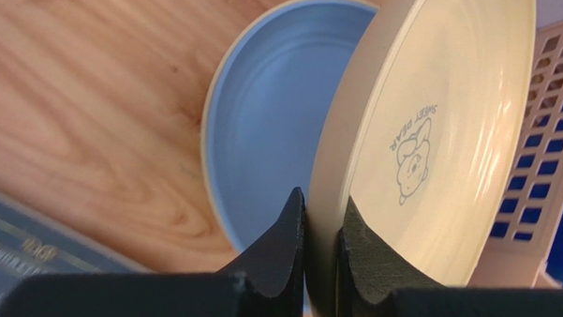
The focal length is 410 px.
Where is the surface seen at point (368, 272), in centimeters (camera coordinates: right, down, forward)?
(1.7, 2.2, 7.7)

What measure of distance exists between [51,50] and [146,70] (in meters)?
0.046

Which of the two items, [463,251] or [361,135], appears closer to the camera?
[361,135]

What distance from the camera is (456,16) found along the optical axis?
166 mm

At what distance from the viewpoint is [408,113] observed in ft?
0.570

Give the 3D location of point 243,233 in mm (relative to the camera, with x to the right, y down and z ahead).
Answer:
(-20, 40, 220)

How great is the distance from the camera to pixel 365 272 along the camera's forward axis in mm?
77

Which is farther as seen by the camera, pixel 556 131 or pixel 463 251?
pixel 556 131

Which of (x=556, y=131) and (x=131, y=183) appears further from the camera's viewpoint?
(x=556, y=131)

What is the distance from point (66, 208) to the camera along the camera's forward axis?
0.219m

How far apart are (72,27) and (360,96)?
188 mm

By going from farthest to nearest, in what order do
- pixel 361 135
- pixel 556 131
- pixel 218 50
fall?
pixel 556 131
pixel 218 50
pixel 361 135

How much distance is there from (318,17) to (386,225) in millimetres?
147

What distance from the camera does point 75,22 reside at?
22.6 centimetres

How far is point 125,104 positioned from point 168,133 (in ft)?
0.089

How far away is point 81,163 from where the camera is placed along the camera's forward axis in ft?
0.730

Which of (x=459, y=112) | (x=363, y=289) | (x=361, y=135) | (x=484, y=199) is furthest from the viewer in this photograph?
(x=484, y=199)

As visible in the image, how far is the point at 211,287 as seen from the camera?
1.50 inches

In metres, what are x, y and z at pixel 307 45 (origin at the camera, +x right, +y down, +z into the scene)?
(0.018, -0.075, 0.267)

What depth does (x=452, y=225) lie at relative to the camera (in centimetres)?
22.2

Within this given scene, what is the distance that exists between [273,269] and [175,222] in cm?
16.9

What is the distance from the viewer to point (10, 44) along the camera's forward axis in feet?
0.704

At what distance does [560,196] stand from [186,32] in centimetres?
26.5
